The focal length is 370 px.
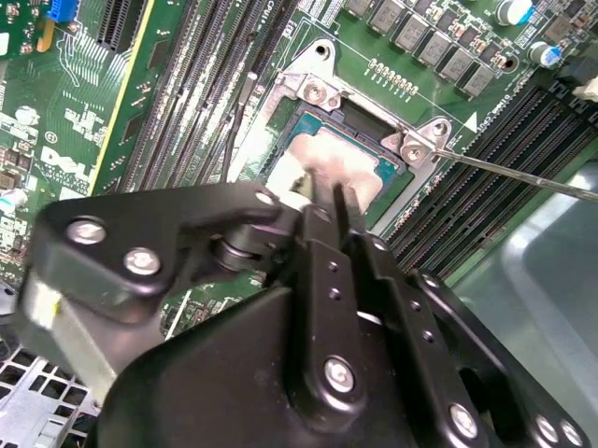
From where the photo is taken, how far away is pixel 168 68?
13.9cm

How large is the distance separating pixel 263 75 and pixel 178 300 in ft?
0.429

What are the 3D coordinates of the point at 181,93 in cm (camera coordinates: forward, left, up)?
(14.3, 4.5, 5.0)

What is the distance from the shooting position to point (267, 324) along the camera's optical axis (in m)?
0.074

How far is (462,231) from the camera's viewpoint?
0.565 feet

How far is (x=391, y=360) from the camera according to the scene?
82mm

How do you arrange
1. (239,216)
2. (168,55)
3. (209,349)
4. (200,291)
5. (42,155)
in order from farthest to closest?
(200,291)
(42,155)
(168,55)
(239,216)
(209,349)

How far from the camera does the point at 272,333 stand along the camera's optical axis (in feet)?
0.237

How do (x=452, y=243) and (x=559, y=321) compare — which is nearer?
(x=559, y=321)

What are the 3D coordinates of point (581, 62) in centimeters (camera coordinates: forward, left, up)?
(11.9, -9.2, 5.2)

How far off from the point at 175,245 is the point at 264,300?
0.87 inches

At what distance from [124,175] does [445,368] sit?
143mm

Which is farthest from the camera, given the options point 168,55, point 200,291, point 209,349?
point 200,291

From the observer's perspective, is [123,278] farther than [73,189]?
No

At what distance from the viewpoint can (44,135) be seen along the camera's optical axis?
0.157 meters

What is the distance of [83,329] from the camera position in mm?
62

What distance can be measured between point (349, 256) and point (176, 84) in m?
0.093

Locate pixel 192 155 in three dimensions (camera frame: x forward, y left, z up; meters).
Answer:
(0.157, 0.044, 0.028)

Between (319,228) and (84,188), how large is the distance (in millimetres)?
122

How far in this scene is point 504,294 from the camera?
16.5 centimetres

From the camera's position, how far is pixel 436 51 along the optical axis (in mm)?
128

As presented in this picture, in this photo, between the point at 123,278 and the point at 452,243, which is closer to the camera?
the point at 123,278

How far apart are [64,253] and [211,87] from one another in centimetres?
9.8
